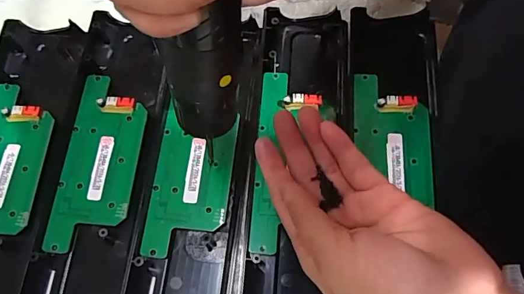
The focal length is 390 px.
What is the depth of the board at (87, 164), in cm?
28.7
